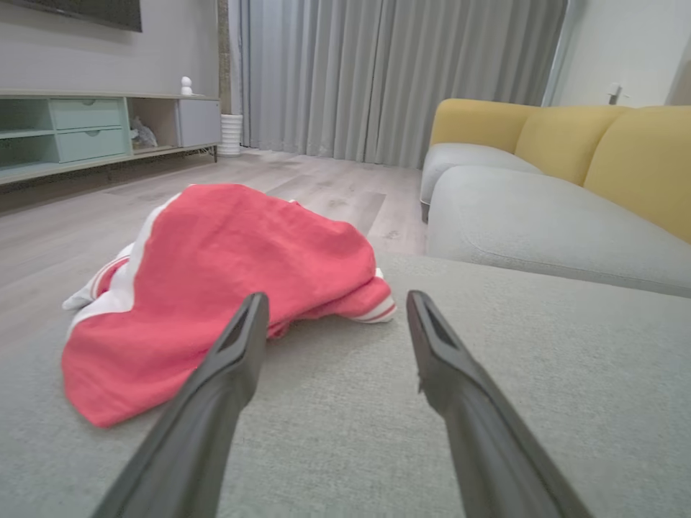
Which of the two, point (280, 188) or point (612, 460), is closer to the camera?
point (612, 460)

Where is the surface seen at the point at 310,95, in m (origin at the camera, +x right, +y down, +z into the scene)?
(-0.352, -1.648, 3.593)

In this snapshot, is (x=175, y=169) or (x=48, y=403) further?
(x=175, y=169)

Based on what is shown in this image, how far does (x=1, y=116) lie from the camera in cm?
157.0

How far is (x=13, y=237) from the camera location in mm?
1260

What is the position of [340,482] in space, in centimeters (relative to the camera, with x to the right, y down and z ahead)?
(-0.2, 12.2, 18.4)

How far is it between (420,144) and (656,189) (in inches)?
106.38

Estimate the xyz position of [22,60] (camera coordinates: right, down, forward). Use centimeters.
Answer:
(-160.3, -99.1, 166.2)

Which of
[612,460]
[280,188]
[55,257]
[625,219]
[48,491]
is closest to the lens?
[48,491]

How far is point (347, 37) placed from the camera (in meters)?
3.365

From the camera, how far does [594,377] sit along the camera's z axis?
266mm

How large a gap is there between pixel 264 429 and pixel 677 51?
7.288 ft

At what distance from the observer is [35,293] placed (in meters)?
0.959

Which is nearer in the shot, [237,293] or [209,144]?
[237,293]

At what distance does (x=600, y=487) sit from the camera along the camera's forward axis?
189mm

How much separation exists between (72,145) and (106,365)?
6.409ft

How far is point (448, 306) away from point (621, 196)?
1252mm

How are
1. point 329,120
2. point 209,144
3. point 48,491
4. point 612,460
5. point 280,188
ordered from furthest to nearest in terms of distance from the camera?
point 329,120, point 209,144, point 280,188, point 612,460, point 48,491

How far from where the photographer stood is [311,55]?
347.2cm

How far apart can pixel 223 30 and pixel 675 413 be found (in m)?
3.557

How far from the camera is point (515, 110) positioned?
258.2cm

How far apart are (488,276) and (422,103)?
341.9 cm

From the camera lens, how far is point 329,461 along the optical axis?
194 millimetres
